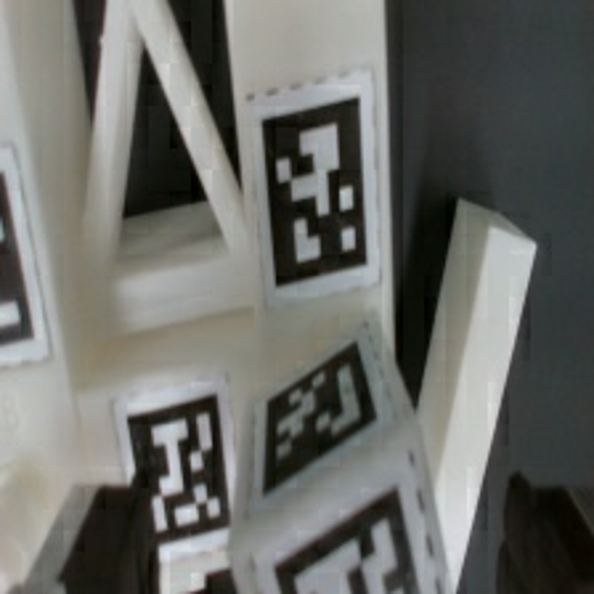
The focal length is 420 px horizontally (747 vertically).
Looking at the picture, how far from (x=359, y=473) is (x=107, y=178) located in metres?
0.068

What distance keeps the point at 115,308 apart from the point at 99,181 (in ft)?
0.055

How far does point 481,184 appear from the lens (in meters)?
0.194

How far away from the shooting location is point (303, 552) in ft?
0.210

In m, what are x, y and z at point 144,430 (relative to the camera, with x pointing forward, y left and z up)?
(0.095, 0.036, -0.018)

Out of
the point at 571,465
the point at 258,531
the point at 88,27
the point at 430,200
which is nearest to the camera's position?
the point at 258,531

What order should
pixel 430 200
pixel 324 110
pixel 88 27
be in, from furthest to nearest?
1. pixel 430 200
2. pixel 88 27
3. pixel 324 110

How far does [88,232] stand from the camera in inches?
3.80

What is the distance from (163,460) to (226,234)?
0.033 meters

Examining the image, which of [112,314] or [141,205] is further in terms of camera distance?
[141,205]

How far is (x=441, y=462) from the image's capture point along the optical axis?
0.183m

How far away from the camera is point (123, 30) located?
0.089m

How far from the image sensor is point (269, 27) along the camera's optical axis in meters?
0.082

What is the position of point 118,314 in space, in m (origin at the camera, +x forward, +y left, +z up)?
(0.099, 0.043, -0.003)

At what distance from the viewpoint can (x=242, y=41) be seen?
82mm

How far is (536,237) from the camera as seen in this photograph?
20.1cm

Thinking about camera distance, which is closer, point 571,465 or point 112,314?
point 112,314

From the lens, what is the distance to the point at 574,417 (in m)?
0.221

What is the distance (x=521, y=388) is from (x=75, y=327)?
204 millimetres

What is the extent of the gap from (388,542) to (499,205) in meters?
0.160

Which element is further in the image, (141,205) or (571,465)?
(571,465)

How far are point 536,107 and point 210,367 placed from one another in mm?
168

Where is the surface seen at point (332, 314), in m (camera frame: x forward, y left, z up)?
(0.092, -0.007, -0.003)
